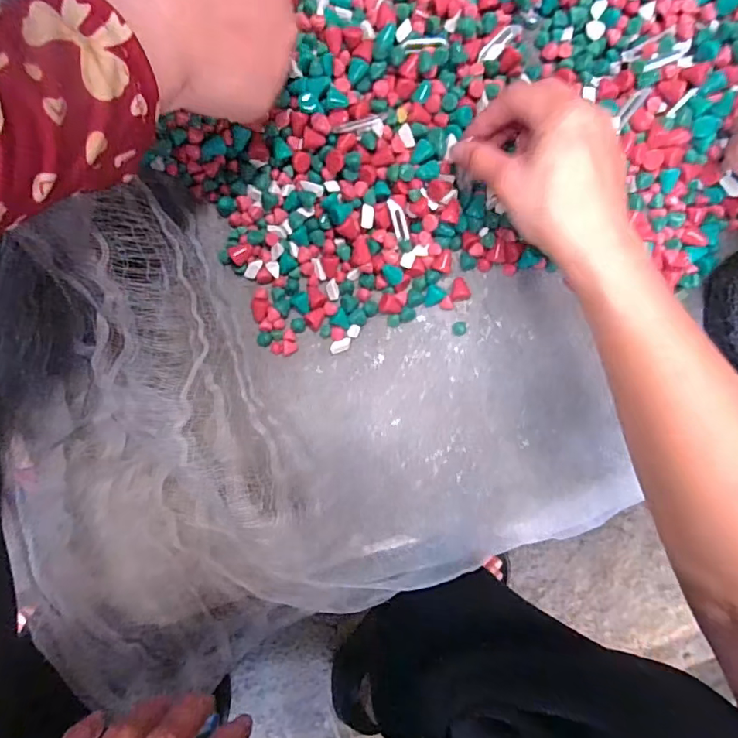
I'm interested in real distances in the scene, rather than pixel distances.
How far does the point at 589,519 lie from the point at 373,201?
28.6 centimetres

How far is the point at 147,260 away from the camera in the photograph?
26.5 centimetres

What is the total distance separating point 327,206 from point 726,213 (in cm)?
30.1

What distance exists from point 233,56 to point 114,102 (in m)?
0.080

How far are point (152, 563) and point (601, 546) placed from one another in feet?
1.550

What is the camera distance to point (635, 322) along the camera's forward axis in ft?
0.857

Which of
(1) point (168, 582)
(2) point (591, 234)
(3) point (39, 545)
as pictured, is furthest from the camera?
(1) point (168, 582)

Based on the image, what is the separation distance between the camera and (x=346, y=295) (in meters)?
0.364

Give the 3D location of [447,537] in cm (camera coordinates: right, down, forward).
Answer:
(5.8, 12.7, 38.4)

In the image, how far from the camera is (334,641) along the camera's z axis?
0.554m

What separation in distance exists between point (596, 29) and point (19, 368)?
471 millimetres

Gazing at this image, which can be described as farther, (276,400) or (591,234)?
(276,400)

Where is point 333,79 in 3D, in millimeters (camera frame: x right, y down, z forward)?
(-26, -203, 344)

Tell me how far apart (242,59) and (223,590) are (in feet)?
1.181

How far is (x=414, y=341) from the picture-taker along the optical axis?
37.7 centimetres

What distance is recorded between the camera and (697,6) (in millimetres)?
350

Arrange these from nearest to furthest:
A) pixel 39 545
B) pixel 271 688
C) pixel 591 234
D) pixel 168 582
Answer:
pixel 591 234 → pixel 39 545 → pixel 168 582 → pixel 271 688

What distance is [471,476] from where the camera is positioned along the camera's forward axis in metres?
0.364

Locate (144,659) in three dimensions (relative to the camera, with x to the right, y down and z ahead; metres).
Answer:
(-0.165, 0.212, 0.358)

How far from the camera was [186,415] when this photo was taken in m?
0.284

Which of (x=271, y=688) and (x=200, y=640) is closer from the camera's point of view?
(x=200, y=640)

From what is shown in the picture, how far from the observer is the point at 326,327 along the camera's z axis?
1.220ft

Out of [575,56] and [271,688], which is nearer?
[575,56]
